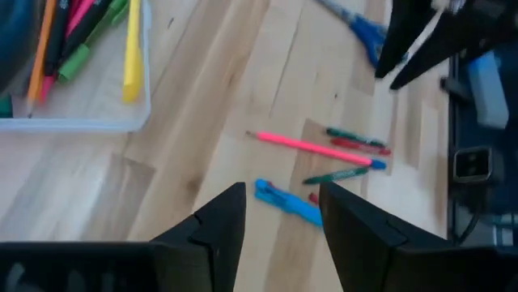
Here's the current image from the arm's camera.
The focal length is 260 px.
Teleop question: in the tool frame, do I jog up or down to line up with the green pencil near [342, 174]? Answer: down
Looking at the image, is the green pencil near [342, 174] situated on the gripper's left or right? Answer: right
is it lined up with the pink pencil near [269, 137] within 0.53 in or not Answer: no
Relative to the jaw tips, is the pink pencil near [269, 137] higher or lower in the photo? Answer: higher
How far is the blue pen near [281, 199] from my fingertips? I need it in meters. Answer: 0.159 m
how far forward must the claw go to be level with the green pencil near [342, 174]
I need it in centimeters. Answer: 17.7 cm
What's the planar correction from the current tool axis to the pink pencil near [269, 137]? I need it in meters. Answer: left by 0.002 m, down by 0.030 m
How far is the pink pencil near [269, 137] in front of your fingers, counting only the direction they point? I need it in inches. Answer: 6.9 in
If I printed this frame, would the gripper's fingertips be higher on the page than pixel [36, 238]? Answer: yes
